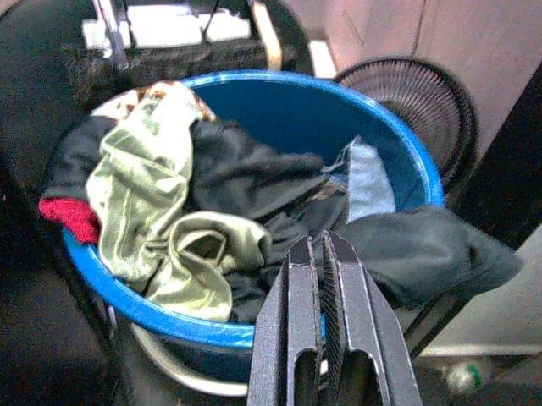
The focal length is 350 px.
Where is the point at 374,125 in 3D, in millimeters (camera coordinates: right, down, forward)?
(110, -84, 375)

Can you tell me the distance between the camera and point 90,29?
1.301ft

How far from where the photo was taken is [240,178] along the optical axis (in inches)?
14.16

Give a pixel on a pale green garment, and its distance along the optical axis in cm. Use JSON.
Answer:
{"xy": [139, 194], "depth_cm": 28.5}

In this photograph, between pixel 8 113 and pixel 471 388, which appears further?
pixel 471 388

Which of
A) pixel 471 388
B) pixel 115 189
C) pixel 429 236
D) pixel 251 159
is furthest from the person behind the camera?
pixel 471 388

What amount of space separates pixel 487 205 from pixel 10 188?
0.73 meters

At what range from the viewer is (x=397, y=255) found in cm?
20.3

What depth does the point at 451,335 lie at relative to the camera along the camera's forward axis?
824 mm

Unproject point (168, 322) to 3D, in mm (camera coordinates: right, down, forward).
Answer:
(-69, 79, 225)

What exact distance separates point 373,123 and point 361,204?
0.315 feet

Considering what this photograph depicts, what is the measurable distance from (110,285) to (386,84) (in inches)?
25.32

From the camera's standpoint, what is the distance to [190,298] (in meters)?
0.25

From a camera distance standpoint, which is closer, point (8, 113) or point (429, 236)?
point (429, 236)

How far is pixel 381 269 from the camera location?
194mm

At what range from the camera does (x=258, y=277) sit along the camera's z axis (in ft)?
0.88

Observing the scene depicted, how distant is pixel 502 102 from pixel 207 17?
501 mm

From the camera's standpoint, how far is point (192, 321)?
226 mm
